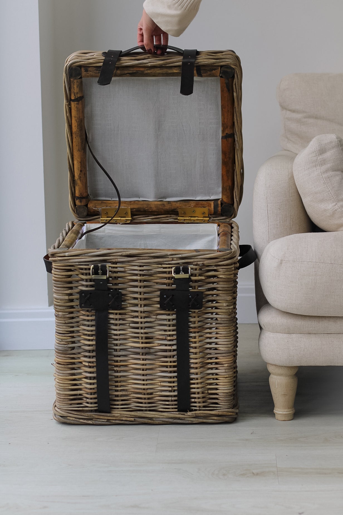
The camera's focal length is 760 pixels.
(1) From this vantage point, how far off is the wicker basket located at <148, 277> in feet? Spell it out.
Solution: six feet
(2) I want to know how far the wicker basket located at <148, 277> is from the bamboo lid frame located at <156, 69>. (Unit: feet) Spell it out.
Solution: two feet
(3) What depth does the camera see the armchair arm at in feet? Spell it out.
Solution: six feet
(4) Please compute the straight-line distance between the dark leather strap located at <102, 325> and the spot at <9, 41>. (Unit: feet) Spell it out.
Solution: three feet
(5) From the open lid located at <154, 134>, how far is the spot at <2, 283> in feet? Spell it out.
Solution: two feet
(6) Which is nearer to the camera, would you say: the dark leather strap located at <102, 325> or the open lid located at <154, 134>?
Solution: the dark leather strap
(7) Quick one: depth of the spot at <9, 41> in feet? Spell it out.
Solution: seven feet
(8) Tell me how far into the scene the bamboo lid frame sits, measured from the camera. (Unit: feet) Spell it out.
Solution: seven feet
